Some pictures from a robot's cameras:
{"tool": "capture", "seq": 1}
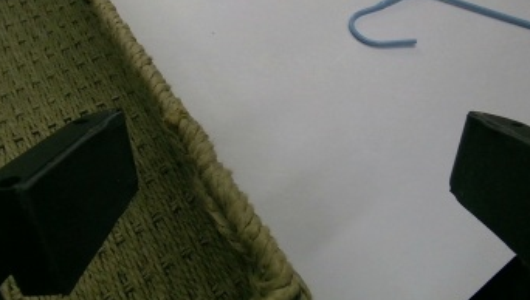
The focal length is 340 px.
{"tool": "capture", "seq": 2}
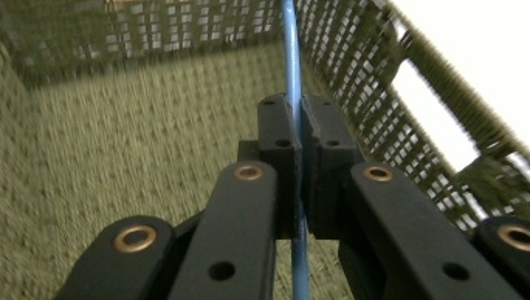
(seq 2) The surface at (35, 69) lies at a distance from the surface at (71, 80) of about 31 millimeters.
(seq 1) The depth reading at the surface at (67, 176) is 68 millimeters.
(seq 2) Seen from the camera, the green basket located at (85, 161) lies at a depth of 248 millimeters.
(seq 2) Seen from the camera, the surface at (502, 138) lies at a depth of 185 millimeters.
